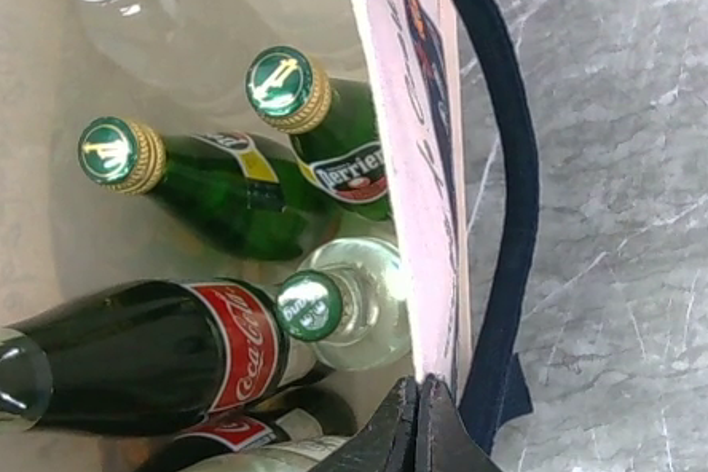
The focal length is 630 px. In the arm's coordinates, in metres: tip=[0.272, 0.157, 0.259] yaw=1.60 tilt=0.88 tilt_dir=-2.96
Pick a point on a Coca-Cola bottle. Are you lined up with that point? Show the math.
Coca-Cola bottle: pixel (141, 359)
Spot straight below the gripper: (511, 340)
Offset right in the picture ≈ -0.109 m
Offset up in the picture ≈ 0.002 m
Picture right, in the arm's axes = (cos(yaw), sin(yaw)) = (cos(1.60), sin(1.60)) = (-0.029, 1.000)
Picture up, in the arm's axes = (-sin(yaw), cos(yaw)) = (-1.000, -0.029)
Move = offset right × picture right + offset up × picture up = -0.109 × (-0.029, 1.000) + 0.002 × (-1.000, -0.029) = (0.001, -0.109) m
Goal = tip + move = (0.272, 0.157) + (0.001, -0.109) = (0.273, 0.048) m
Distance to move = √(0.001² + (-0.109)²) = 0.109 m
Lined up (within 0.02 m)? 0.109 ≥ 0.02, so no
